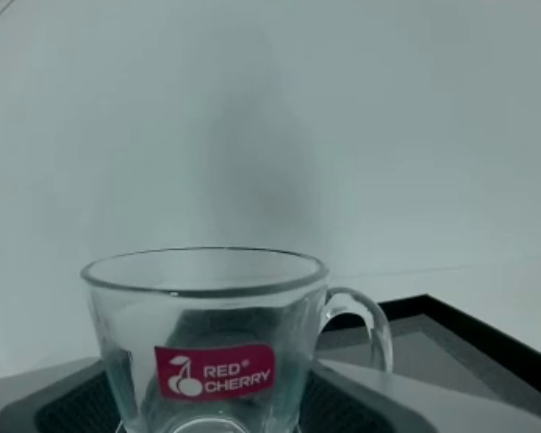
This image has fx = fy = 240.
Estimate how far from the lens point column 341, row 89 is. Reply in plain English.
Point column 341, row 89 sits about 40.8 cm away.
Determine the distance from point column 141, row 177 to point column 341, row 89. Reply in plain English.
They're about 37.4 cm apart.
Estimate depth: point column 141, row 177. Reply in plain English.
Looks like 33.8 cm.
Next: point column 354, row 111 or point column 113, row 132, which is closer to the camera? Reply in plain English.
It looks like point column 113, row 132 is nearer.
